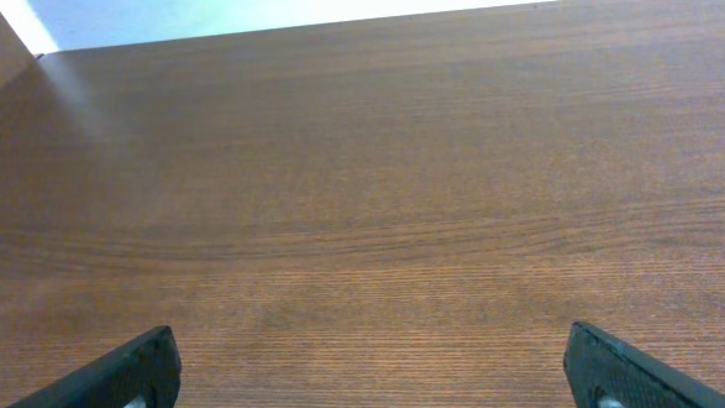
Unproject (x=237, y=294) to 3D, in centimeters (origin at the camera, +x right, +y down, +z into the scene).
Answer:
(-8.4, 6.1, 27.2)

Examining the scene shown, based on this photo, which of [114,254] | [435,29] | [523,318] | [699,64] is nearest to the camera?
[523,318]

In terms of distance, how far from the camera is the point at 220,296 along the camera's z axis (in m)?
0.273

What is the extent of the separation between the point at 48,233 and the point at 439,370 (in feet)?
1.100

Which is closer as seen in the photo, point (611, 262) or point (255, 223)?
point (611, 262)

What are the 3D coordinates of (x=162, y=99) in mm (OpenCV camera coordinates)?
(-236, -123, 480)

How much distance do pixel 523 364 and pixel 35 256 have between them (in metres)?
0.366

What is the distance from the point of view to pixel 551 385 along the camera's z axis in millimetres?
205

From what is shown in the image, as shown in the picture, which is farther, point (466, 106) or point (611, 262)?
point (466, 106)

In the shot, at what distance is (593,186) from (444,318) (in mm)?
161

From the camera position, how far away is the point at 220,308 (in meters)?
0.266

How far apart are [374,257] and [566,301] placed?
0.123m

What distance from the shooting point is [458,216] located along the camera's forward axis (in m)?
0.293

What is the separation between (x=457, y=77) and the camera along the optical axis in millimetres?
429

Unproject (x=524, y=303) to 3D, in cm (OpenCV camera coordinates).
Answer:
(9.8, 6.0, 23.9)

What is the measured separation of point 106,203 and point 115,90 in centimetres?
22.5

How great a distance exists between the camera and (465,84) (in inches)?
16.35

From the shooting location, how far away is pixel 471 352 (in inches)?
8.79

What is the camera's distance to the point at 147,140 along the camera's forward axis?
421 mm

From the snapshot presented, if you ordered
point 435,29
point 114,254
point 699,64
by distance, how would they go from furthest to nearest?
point 435,29, point 699,64, point 114,254

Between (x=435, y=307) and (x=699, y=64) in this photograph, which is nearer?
(x=435, y=307)

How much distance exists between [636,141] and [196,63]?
0.513 meters

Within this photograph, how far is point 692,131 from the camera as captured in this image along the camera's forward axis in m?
0.322
